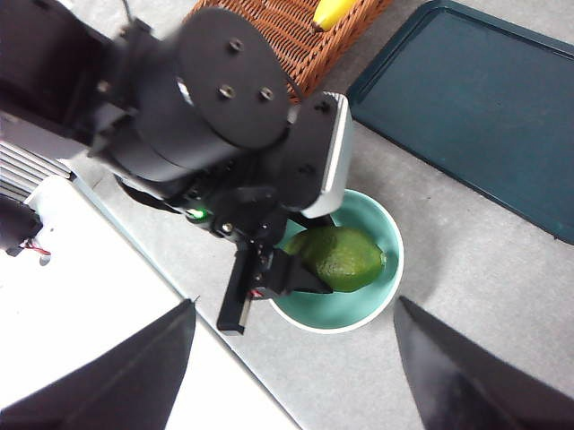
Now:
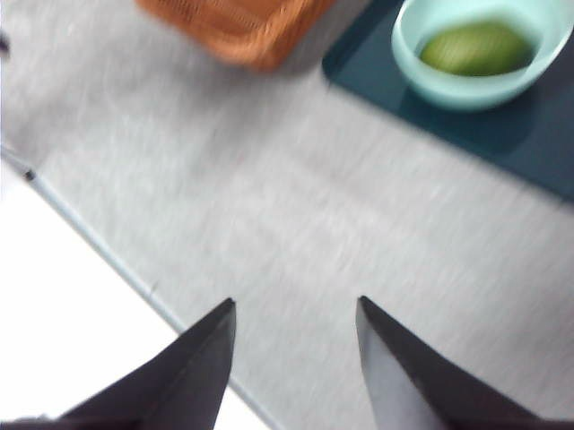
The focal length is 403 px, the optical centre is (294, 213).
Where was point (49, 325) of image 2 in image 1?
[109, 329]
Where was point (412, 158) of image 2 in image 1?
[423, 191]
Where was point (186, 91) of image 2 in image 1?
hidden
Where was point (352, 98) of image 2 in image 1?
[371, 133]
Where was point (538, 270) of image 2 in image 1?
[532, 298]
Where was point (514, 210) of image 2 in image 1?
[513, 242]
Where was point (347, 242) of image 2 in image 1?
hidden
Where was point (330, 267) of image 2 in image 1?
hidden
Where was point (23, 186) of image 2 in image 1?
[83, 206]
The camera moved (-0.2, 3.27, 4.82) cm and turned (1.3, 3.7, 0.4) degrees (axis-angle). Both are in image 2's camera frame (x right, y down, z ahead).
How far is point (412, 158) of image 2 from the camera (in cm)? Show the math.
Match in image 1: (423, 191)
Lens distortion: small
Without the rotation = (423, 191) rotated by (-1.3, -3.7, -0.4) degrees = (395, 200)
Parallax in y = 200 - 158 = 42 px
Pixels from centre = 200 - 213 = -13 px
Depth = (focal length * move down - pixels from centre * move ahead) / parallax = (403 * 3.27 - (-13) * 4.82) / 42 = (1317.81 - (-62.66)) / 42 = 1380.47 / 42 = 32.9 cm
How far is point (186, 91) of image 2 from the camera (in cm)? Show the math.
Match in image 1: hidden, so can't triangulate
Depth: about 43.1 cm
